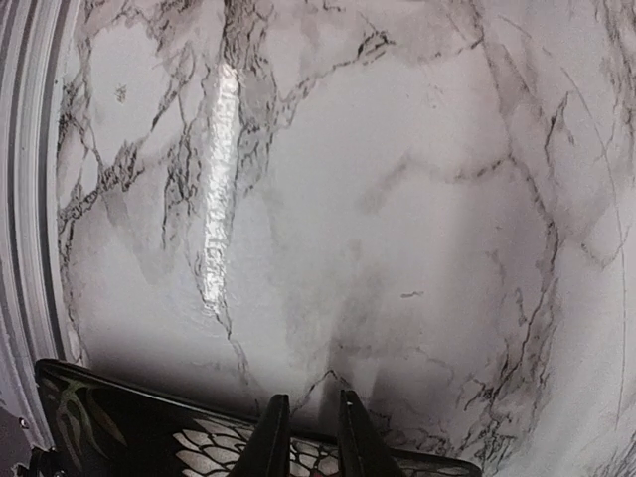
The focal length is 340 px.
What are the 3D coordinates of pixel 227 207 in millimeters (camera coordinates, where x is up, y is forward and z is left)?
(10, 113, 28)

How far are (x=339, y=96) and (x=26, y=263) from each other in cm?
16.7

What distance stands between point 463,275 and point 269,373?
0.08 meters

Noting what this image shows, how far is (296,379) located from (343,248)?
0.05 meters

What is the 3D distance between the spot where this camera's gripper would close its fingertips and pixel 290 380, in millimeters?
31

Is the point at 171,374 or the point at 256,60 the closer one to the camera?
the point at 256,60

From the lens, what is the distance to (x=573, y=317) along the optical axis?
107 mm

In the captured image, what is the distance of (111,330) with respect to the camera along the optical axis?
12.9 cm

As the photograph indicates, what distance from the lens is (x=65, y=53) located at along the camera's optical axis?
11.0 centimetres

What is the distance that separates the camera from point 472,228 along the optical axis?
0.11m

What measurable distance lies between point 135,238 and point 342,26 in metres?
0.11

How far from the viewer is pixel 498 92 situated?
0.10 m

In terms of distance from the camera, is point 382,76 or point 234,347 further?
point 234,347

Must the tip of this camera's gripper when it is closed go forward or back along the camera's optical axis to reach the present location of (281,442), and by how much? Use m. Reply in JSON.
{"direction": "back", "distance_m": 0.024}

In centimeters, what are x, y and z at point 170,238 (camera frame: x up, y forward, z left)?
(-0.1, 11.8, 5.1)

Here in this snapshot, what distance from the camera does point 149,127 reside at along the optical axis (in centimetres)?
11.1

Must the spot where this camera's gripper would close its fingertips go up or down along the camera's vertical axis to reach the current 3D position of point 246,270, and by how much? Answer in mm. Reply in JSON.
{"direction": "up", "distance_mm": 40}

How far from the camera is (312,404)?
0.09m

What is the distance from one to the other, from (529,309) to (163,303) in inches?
5.51

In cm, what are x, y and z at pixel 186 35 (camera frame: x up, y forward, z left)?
(7.2, 10.3, 4.5)

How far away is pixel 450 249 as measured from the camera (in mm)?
108

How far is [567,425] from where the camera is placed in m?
0.12

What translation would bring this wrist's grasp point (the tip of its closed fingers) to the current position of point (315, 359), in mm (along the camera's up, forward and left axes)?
(7, 27, -1)

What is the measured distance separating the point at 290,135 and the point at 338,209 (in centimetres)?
2.8

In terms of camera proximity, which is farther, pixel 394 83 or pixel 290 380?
pixel 290 380
